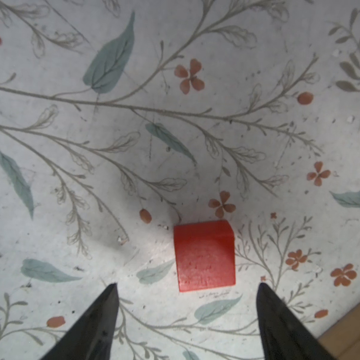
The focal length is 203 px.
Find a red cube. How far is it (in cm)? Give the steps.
Position in the image: (205, 255)
Edges: (175, 259), (234, 253)
Apparent size = √((234 − 175)² + (259 − 253)²) = 59 px
Physical size ≈ 3.0 cm
Distance from the camera = focal length × physical size / apparent size = 203 × 3.0 / 59 = 10.3 cm
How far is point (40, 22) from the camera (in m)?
0.086
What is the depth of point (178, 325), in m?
0.130
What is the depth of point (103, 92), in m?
0.094
